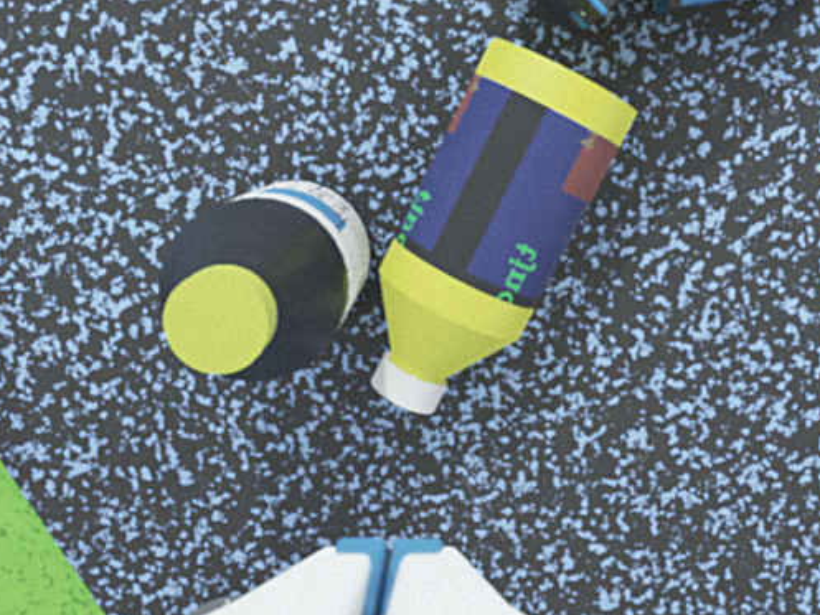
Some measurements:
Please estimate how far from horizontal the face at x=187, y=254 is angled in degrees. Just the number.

59

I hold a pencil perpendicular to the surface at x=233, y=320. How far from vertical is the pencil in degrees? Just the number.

0

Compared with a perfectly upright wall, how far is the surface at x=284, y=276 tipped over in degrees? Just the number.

31

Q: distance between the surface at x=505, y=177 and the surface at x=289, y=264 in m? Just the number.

0.10

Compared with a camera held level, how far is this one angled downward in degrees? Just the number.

78

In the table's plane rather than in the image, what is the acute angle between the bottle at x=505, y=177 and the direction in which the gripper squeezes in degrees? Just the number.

64

